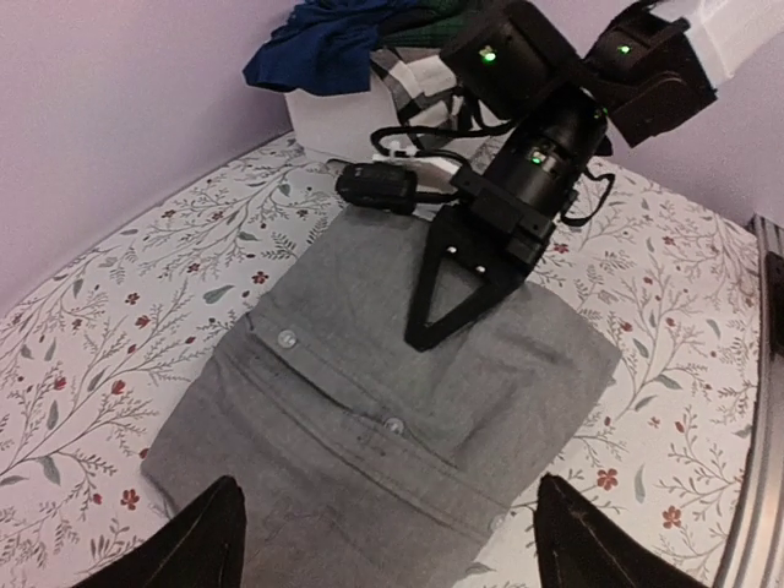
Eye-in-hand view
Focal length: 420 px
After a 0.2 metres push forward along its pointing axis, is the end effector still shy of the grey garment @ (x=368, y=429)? no
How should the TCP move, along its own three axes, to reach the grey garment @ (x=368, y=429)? It's 1.3 centimetres to the left, 9.5 centimetres down and 12.1 centimetres forward in the gripper's frame.
